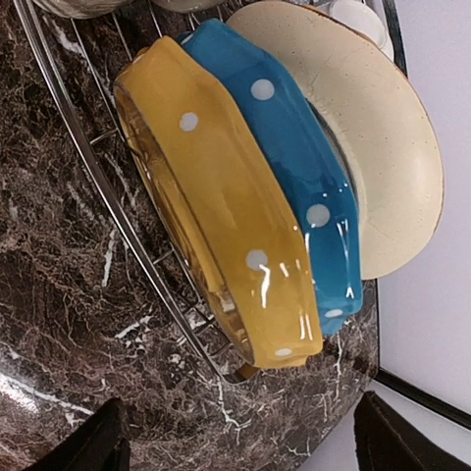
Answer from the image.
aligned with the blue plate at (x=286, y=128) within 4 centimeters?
no
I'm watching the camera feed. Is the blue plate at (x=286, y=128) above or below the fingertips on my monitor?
above
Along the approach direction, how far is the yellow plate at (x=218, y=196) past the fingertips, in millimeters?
34 millimeters
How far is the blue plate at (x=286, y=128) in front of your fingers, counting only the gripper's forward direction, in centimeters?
5.0 centimeters
